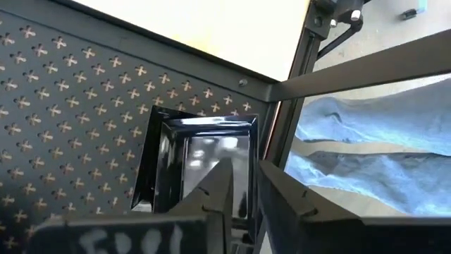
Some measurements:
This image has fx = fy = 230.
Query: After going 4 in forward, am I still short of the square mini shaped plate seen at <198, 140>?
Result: No.
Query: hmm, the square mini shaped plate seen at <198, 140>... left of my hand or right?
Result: Left.
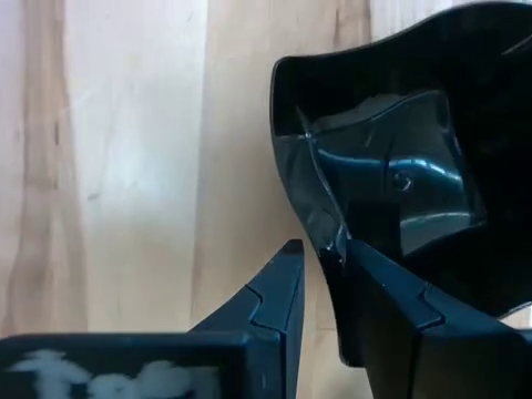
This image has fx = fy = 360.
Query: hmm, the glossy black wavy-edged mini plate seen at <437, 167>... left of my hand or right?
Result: Right.
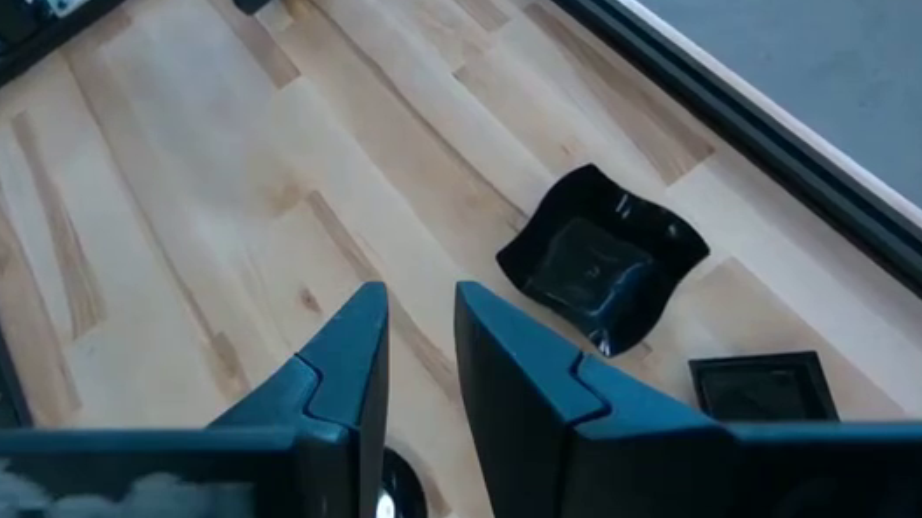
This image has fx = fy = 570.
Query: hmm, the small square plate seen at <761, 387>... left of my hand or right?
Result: Right.
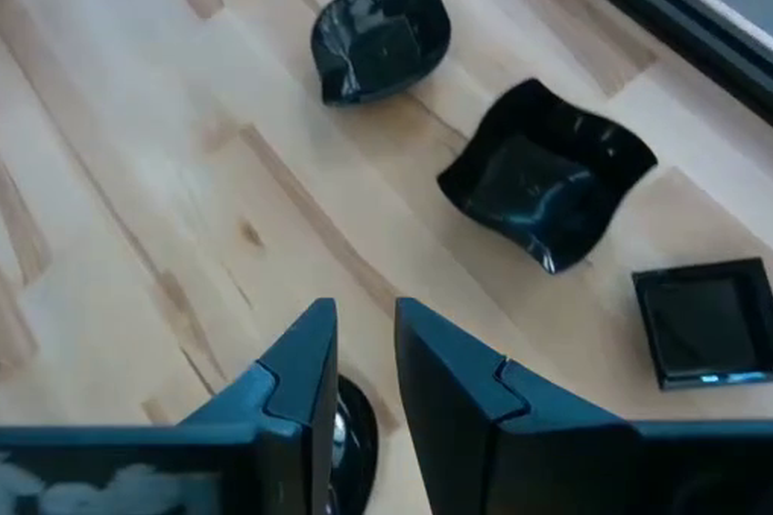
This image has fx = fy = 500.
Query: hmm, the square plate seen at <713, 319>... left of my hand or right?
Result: Right.
